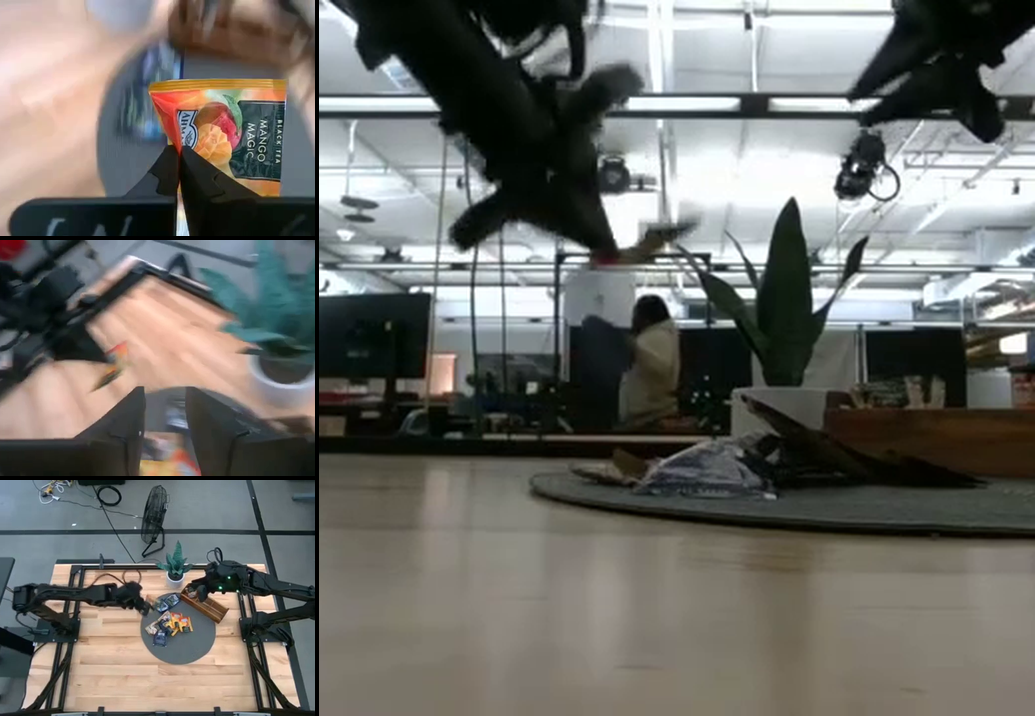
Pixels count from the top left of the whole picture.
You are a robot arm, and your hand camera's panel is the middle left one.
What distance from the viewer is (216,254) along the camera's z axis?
202.5 cm

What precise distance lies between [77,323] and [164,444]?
238 millimetres

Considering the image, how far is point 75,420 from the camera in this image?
47.0cm

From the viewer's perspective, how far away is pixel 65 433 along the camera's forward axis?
1.507 feet

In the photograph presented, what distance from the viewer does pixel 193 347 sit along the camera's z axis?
47.0 centimetres

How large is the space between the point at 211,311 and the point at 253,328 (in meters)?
0.28

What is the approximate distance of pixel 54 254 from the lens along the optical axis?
0.78 meters

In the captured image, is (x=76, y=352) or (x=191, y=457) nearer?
(x=76, y=352)

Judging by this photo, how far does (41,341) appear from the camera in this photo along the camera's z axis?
0.25m

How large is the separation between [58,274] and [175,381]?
28.6 centimetres

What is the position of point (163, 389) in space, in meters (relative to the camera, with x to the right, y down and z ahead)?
(0.012, 0.065, 0.435)

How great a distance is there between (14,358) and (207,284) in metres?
0.24

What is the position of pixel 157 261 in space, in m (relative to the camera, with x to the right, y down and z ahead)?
(-0.006, -1.049, 2.321)

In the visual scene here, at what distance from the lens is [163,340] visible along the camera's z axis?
0.51 meters

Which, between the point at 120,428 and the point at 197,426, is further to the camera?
the point at 197,426

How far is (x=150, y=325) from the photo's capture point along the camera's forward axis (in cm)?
55.7
